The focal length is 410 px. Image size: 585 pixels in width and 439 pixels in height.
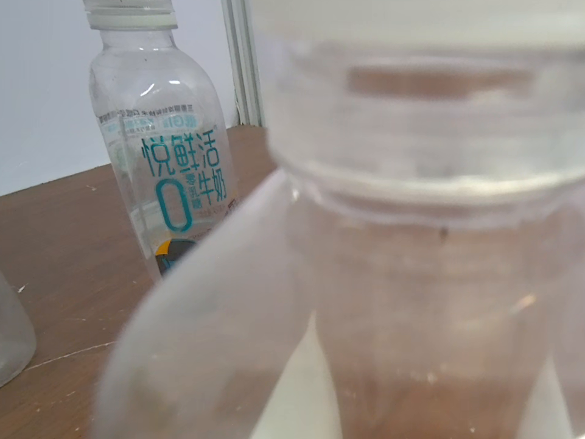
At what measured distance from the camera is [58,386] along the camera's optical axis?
0.24 meters

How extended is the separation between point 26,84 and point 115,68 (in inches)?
13.49

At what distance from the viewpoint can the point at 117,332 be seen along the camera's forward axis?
0.28m

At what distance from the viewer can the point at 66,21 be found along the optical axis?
0.55 meters

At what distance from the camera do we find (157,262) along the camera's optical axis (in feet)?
0.96

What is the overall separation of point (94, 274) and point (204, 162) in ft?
0.46

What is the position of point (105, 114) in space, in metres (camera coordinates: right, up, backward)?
(-0.094, 0.048, -0.260)

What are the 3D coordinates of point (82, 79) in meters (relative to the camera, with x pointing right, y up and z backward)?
(-0.225, 0.139, -0.573)

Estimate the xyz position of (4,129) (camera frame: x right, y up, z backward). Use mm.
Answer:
(-283, 77, -528)

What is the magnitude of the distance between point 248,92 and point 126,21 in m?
0.49

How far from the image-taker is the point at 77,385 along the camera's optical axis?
0.24 metres

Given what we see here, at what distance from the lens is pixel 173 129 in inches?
10.07

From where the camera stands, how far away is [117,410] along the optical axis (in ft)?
0.67

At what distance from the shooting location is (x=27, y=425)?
218 mm

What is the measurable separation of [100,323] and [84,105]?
1.188ft

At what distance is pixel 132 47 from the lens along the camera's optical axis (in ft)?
0.81
